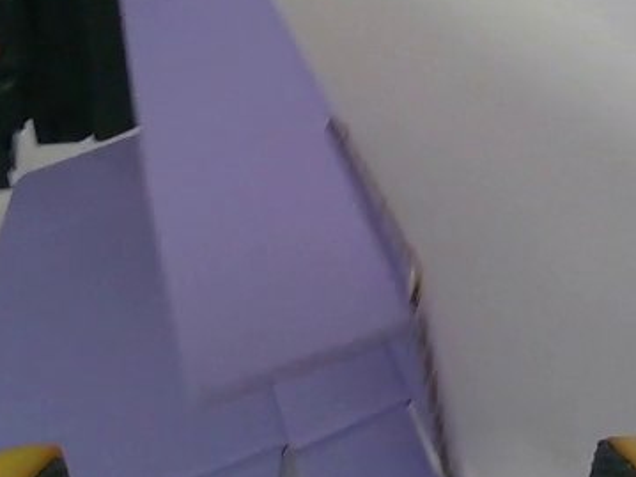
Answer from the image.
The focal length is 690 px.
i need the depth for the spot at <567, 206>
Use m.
The spot at <567, 206> sits about 0.25 meters away.
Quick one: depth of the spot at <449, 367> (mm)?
Somewhere near 244 millimeters.
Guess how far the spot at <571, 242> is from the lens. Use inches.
It's about 10 inches away.
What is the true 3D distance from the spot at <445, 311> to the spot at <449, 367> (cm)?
About 2 centimeters.
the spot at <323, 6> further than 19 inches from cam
No.
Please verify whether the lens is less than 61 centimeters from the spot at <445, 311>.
Yes.
